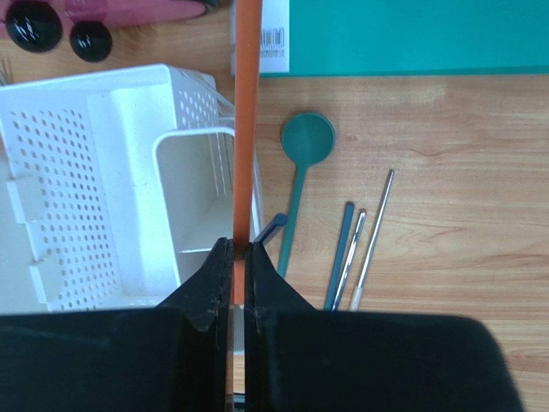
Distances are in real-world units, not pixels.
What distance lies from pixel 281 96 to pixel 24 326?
28.5 centimetres

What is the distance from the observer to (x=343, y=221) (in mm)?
318

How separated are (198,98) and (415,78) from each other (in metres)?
0.164

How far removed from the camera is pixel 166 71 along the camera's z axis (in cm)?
21.0

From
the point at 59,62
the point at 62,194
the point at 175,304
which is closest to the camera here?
the point at 175,304

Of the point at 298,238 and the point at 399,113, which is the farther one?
the point at 298,238

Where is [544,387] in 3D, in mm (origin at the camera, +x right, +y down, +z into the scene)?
(237, 160, 345)

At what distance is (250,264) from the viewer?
11.4 cm

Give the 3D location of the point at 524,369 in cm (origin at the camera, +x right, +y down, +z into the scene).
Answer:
(21.9, 14.4, 34.2)

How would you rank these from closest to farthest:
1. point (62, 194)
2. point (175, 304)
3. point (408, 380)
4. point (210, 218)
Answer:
point (408, 380), point (175, 304), point (210, 218), point (62, 194)

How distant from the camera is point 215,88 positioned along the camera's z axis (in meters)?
0.295

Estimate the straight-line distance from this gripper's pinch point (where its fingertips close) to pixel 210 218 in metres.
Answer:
0.098

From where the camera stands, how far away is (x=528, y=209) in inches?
11.99

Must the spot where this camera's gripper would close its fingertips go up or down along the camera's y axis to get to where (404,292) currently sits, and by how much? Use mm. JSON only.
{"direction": "down", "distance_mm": 60}

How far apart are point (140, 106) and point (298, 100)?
0.134 metres

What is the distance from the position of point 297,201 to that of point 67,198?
186 millimetres

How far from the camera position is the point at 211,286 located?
0.094 m

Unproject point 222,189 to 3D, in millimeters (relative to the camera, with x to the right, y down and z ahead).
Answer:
(-43, -14, 300)

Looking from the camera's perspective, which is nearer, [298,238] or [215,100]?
[215,100]

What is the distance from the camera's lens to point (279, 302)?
0.086 meters

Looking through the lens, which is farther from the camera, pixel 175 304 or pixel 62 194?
pixel 62 194

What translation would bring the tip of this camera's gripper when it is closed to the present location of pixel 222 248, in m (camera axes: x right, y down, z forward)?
(-0.006, -0.001, -0.018)

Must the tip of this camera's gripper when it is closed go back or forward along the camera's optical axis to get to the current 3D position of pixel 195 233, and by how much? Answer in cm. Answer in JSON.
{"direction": "forward", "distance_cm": 6.6}

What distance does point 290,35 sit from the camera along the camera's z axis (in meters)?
0.269

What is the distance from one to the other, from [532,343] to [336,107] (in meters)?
0.264

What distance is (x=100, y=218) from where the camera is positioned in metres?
0.320

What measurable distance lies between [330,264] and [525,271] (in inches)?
6.18
